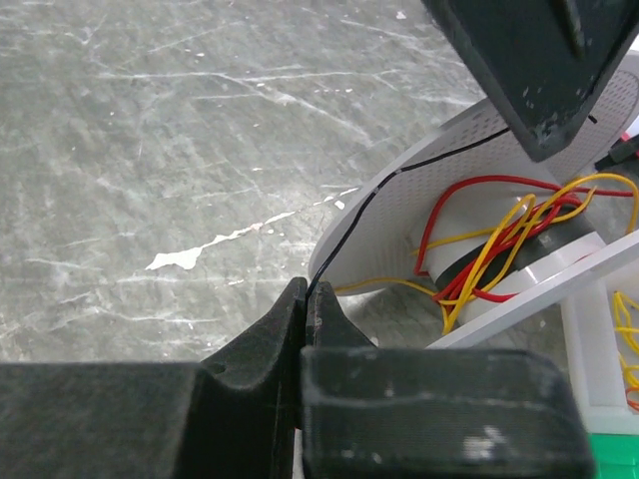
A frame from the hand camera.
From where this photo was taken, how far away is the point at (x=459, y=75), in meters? about 0.436 m
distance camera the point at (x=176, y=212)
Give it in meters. about 0.332 m
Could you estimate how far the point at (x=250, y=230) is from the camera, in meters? about 0.331 m
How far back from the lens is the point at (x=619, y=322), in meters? about 0.316 m
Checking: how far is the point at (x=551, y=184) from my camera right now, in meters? about 0.195 m
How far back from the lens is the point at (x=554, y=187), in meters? about 0.194 m
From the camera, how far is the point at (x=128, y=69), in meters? about 0.393 m
